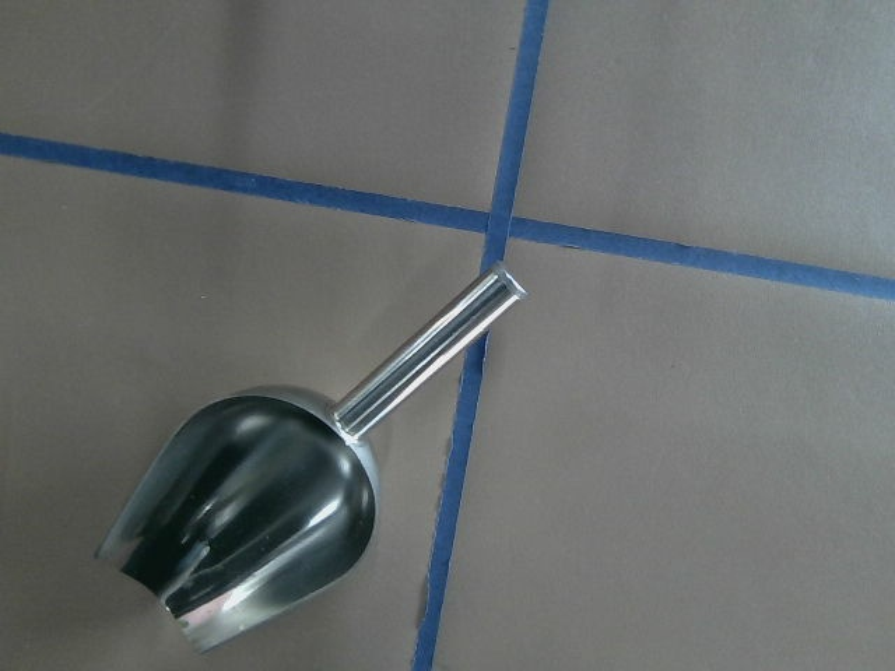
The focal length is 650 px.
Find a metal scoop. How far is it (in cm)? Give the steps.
Location: (251, 517)
Endpoints: (164, 607), (442, 308)
Span in pixels = √((442 - 164)² + (607 - 308)²) = 408 px
True span ≈ 19.6 cm
Depth = focal length · true span / span in pixels = 650 · 19.6 / 408 = 31.2 cm
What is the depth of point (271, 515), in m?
0.29
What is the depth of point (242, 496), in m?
0.29
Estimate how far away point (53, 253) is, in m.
0.30
